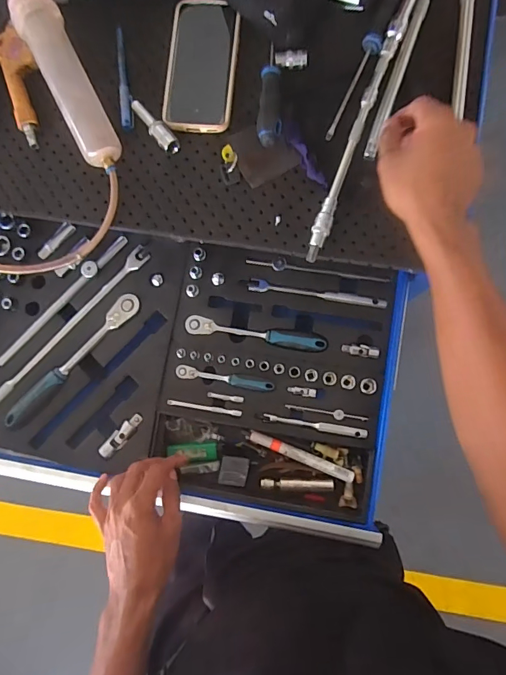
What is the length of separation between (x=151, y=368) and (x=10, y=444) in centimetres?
21.9

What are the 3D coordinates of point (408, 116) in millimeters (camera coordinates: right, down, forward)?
(156, -223, 436)

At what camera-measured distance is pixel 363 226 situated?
0.505 m

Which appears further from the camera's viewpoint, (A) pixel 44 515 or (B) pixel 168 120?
(A) pixel 44 515

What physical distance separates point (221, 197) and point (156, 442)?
0.325 metres

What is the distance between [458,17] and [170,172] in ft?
1.289

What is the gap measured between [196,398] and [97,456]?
0.151 meters

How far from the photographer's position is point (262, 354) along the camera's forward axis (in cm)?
57.2

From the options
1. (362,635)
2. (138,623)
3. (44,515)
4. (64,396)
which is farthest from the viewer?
(44,515)

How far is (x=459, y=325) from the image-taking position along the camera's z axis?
0.376 metres

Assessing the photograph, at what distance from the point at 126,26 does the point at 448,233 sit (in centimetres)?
48.1

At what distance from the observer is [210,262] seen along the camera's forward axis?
23.58 inches

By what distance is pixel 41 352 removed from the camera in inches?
23.74

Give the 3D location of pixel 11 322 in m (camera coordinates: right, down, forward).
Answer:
(-0.339, -0.021, 0.608)

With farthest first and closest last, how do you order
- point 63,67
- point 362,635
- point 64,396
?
1. point 64,396
2. point 63,67
3. point 362,635

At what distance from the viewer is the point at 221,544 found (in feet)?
1.864

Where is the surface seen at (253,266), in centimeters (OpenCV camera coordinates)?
(0.0, -9.7, 59.4)

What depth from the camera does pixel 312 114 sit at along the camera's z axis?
1.693ft

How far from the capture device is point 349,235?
1.655 feet

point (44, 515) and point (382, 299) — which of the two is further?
point (44, 515)

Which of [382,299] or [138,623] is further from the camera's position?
[382,299]

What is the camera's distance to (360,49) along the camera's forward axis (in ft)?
1.706

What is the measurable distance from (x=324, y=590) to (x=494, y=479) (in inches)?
7.11
